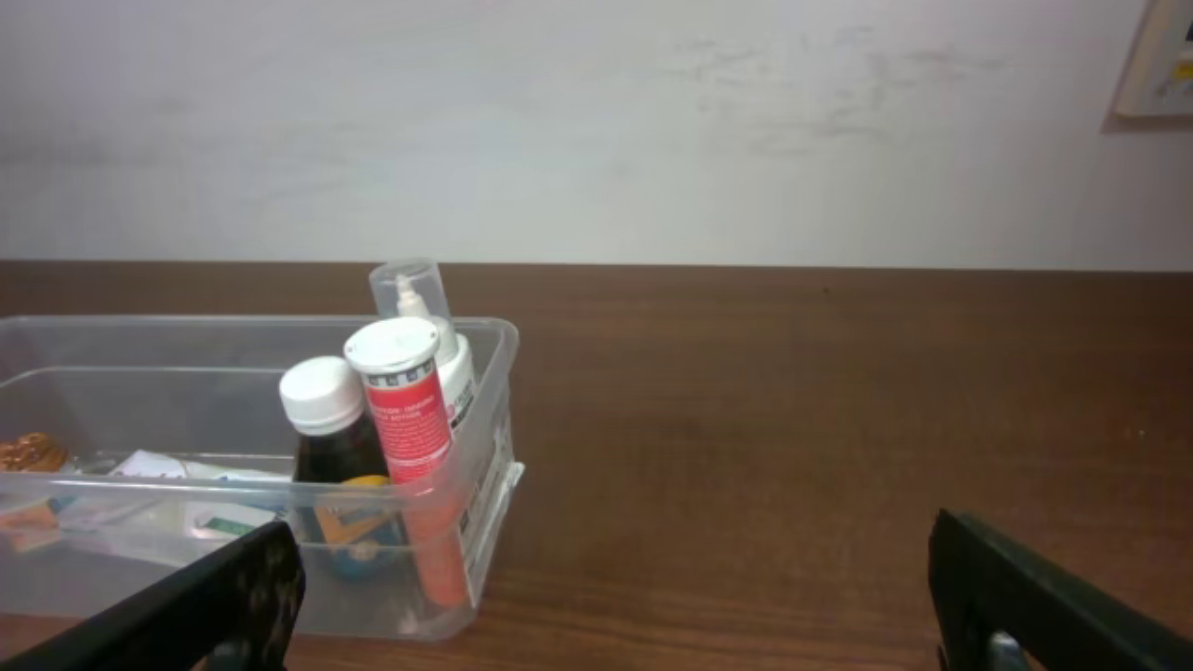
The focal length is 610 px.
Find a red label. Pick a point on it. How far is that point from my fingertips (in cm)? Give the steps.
Where the fingertips would meet: at (589, 555), depth ≈ 9.5 cm
Red label: at (407, 407), depth ≈ 22.7 cm
Forward = object depth - fingertip depth = 22.7 - 9.5 = 13.2 cm
Right of the fingertips ≈ -6.9 cm
Down from the fingertips ≈ -0.7 cm
Straight-line distance = √(forward² + right² + down²) = √(13.2² + (-6.9)² + (-0.7)²) = 14.9 cm
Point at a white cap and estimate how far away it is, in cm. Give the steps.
Position in the image: (321, 392)
Edge pixels: (310, 361), (334, 432)
Apparent size = √((334 - 310)² + (432 - 361)²) = 75 px
Real size ≈ 3.3 cm
Distance from the camera = focal length × real size / apparent size = 610 × 3.3 / 75 = 26.8 cm
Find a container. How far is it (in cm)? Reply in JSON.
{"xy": [122, 383], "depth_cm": 37.3}
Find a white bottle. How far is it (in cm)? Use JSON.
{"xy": [453, 356], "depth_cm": 28.8}
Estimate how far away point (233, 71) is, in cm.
59.4
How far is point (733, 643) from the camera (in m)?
0.261
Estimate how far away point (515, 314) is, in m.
0.548
